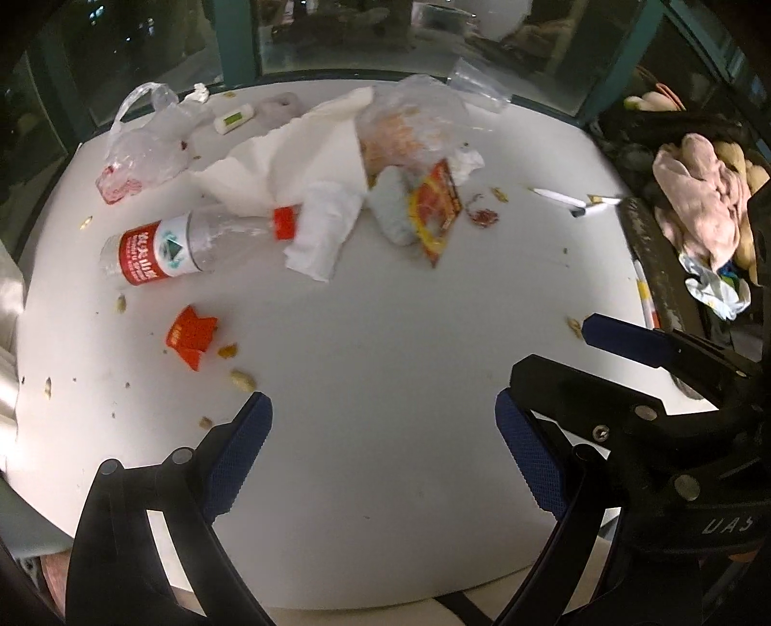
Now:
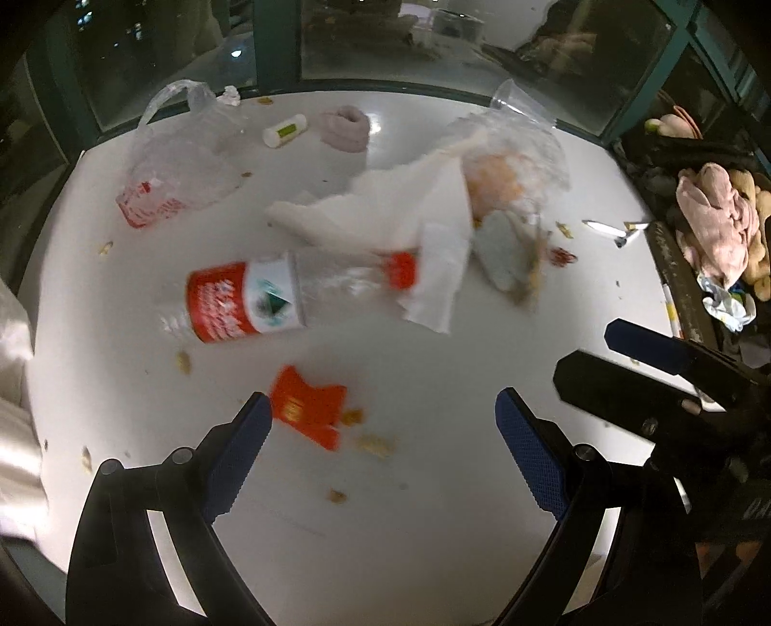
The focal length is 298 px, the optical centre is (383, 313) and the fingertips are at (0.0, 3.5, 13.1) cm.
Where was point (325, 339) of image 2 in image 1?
[221, 284]
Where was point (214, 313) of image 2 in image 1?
[135, 258]
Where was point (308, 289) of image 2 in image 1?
[198, 236]
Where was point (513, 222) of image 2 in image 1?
[405, 176]
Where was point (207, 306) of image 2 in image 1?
[131, 253]
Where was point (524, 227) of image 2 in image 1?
[414, 179]
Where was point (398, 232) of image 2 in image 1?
[284, 190]
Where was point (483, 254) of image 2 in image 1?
[375, 209]
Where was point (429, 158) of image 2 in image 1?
[301, 121]
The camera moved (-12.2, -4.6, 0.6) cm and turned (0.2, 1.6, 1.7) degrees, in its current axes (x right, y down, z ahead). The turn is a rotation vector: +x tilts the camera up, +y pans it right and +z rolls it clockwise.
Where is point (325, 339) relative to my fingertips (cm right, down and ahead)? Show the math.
In image 1: (221, 284)
Lens distortion: too large to triangulate
Estimated depth ≈ 25.9 cm
Right of the camera = (x - centre x) * depth / focal length = (325 - 383) * 25.9 / 298 = -5.0 cm
Down from the camera = (y - centre y) * depth / focal length = (339 - 313) * 25.9 / 298 = 2.3 cm
Offset = (right, down, depth) - fingertips = (-5.0, 2.3, 25.9) - (0.0, 3.5, 13.1) = (-5.0, -1.2, 12.8) cm
Is that point where the fingertips would close? no
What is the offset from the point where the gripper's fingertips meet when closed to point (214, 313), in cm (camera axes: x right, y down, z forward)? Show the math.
In image 1: (135, 258)
Lens distortion: too large to triangulate
Estimated depth ≈ 19.8 cm
Right of the camera ≈ -12.6 cm
Down from the camera ≈ 0.0 cm
Offset = (right, down, depth) - fingertips = (-12.6, 0.0, 19.8) - (0.0, 3.5, 13.1) = (-12.6, -3.5, 6.7) cm
Is that point where the fingertips would close? no
